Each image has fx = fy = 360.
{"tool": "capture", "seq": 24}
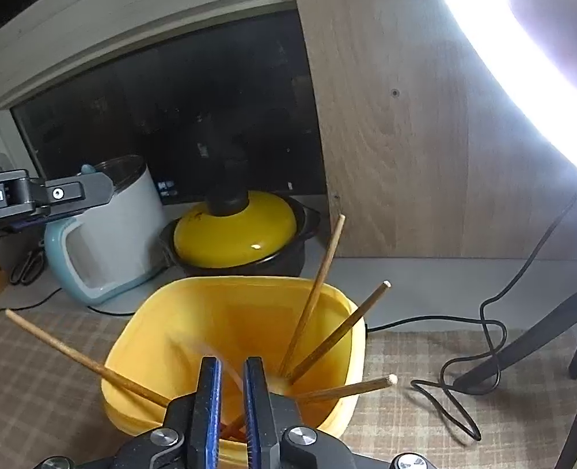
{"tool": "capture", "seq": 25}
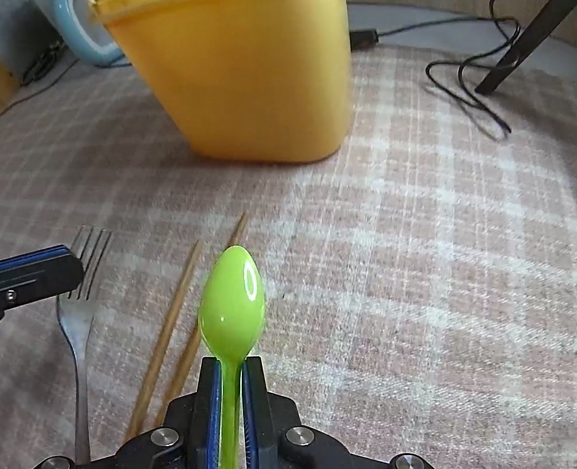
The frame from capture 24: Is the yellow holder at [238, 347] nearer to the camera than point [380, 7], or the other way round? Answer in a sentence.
Of the yellow holder at [238, 347] and point [380, 7], the one nearer the lens is the yellow holder at [238, 347].
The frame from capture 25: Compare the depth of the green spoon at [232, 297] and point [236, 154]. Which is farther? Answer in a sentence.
For the green spoon at [232, 297] versus point [236, 154], the deeper object is point [236, 154].
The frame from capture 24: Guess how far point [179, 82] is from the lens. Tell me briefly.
The camera depth at point [179, 82] is 0.484 metres.
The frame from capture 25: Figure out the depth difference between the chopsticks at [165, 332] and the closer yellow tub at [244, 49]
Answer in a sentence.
Taking the yellow tub at [244, 49] as the reference, the chopsticks at [165, 332] are farther away by 0.030 metres.
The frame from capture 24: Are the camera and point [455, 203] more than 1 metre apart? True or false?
False
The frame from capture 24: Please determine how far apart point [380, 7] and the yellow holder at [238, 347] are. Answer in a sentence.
distance from point [380, 7] to the yellow holder at [238, 347] is roughly 0.356 metres
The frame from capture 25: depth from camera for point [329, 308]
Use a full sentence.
The distance between the camera and point [329, 308] comes out to 0.178 metres.
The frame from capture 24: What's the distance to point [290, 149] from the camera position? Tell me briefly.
Point [290, 149] appears at a camera distance of 0.526 metres.
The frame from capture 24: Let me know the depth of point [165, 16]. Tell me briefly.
In camera coordinates, point [165, 16] has a depth of 0.373 metres.
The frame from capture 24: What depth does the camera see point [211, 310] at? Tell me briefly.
The camera is separated from point [211, 310] by 0.238 metres.
